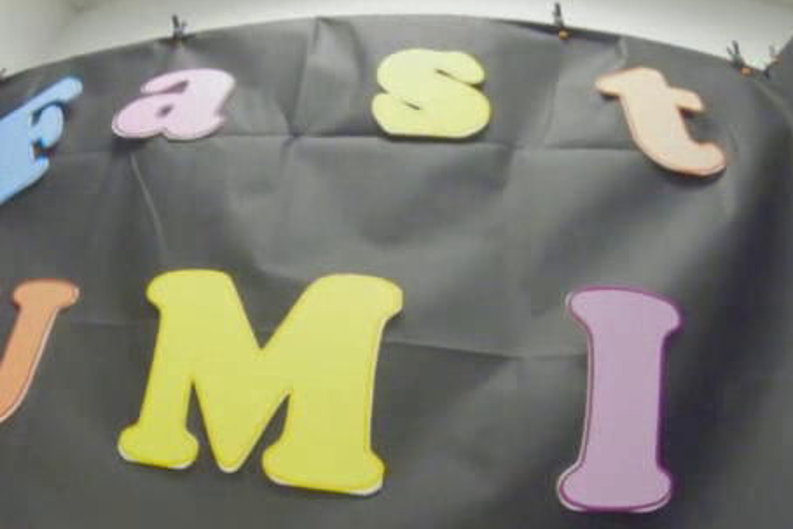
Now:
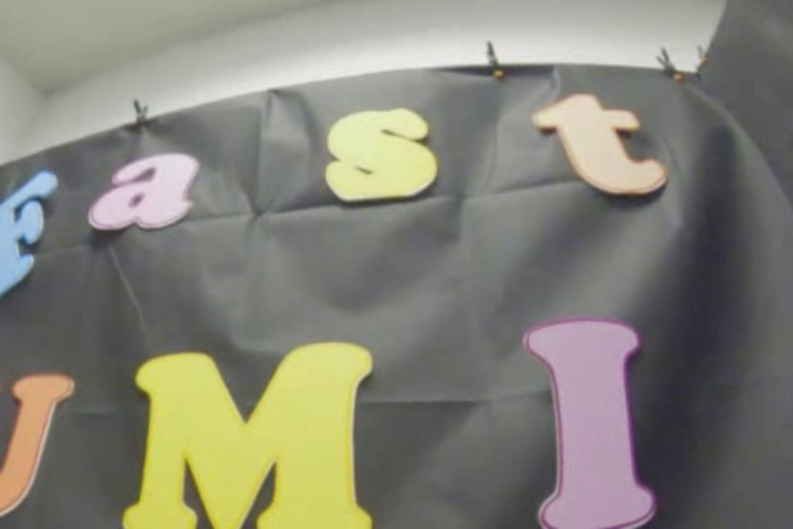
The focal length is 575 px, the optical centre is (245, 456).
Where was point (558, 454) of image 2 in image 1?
[584, 424]
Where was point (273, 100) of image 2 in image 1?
[321, 27]
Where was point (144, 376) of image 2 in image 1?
[155, 289]
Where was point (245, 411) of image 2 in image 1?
[261, 336]
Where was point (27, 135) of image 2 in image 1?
[54, 45]
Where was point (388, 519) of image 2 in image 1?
[401, 468]
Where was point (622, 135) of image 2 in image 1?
[685, 114]
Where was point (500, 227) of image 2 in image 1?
[549, 184]
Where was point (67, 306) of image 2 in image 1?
[79, 212]
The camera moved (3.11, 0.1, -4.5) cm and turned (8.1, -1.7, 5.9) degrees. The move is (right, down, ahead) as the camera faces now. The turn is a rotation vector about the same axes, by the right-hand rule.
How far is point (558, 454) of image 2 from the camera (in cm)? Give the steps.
In image 1: (584, 424)
Lens distortion: too large to triangulate
Depth by eye: about 61.9 cm
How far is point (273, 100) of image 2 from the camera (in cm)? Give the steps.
In image 1: (321, 27)
Lens distortion: too large to triangulate
Depth by eye: about 100.6 cm
